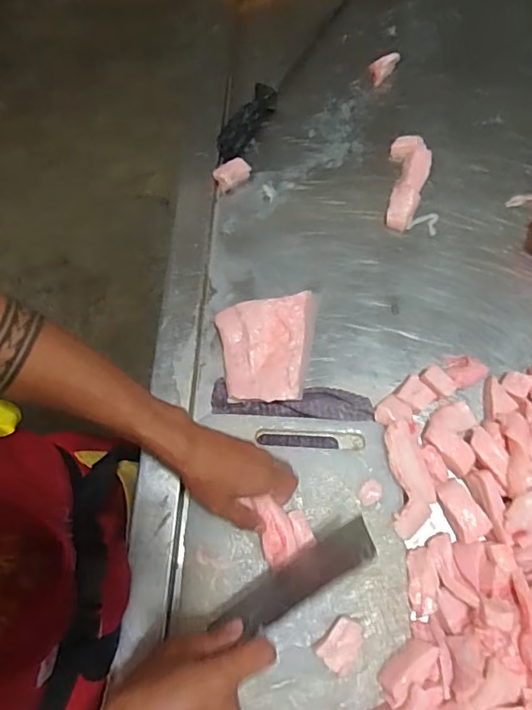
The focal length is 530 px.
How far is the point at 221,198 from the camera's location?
735 millimetres

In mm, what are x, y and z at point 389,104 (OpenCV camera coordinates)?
(183, -372, 782)

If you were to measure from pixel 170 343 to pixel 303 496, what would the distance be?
243 mm

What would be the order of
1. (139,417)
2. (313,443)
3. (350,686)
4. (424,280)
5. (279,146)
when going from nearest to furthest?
(139,417), (350,686), (313,443), (424,280), (279,146)

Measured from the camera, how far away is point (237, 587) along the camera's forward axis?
554mm

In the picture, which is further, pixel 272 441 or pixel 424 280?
pixel 424 280

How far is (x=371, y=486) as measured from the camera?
0.584m

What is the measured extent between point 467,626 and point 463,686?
0.056 metres

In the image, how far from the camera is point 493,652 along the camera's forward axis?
0.494 metres

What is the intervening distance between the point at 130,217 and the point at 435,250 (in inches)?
47.31

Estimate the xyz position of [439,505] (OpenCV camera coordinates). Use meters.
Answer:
(0.190, 0.165, 0.576)

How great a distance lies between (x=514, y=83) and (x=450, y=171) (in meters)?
0.201

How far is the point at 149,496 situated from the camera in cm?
58.3

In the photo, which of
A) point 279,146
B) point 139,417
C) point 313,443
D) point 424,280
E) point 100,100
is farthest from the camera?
point 100,100

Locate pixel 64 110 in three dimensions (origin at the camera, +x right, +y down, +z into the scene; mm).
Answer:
(-696, -841, 1815)

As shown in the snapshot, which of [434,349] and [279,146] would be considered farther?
[279,146]

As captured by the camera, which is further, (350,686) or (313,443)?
(313,443)

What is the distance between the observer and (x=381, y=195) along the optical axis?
734mm

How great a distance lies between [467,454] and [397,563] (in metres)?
0.143

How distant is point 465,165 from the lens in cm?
74.7

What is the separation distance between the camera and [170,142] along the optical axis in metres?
1.713

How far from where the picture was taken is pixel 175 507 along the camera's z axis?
58.0 centimetres

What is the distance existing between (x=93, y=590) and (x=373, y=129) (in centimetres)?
69.1
